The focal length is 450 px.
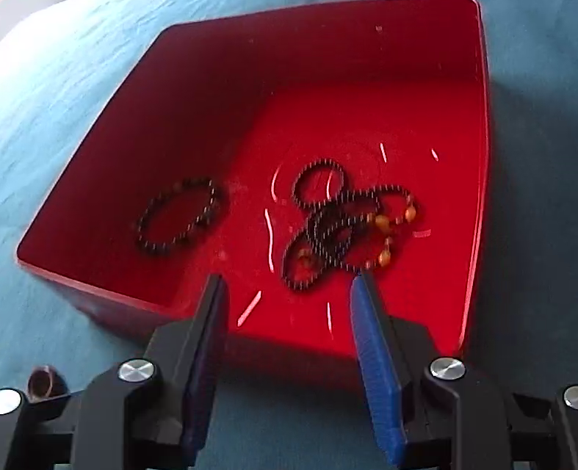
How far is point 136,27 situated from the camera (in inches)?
20.28

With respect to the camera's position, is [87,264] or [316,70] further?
[316,70]

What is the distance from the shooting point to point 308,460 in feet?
0.649

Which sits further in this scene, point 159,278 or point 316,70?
point 316,70

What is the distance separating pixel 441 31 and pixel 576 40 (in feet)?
0.412

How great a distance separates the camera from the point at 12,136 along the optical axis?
1.525 ft

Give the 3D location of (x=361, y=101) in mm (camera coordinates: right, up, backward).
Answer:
(53, 95, -313)

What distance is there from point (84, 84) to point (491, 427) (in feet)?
1.746

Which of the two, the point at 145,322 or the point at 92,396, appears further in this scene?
the point at 145,322

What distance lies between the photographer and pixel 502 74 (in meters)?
0.282

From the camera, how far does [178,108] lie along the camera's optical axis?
358mm

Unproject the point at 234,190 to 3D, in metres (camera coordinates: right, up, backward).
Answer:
(-0.037, 0.030, -0.303)

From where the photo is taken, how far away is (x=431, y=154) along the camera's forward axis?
0.270 m

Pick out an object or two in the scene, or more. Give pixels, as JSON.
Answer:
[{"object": "dark bead bracelet", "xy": [180, 217]}, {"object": "red tray", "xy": [479, 125]}, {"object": "small brown ring", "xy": [46, 383]}, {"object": "tangled dark bead necklace", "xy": [347, 228]}]

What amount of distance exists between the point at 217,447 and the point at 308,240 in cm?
12.5

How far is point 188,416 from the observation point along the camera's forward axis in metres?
0.074

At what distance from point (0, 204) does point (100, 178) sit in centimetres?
18.9

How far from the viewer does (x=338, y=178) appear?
11.10 inches
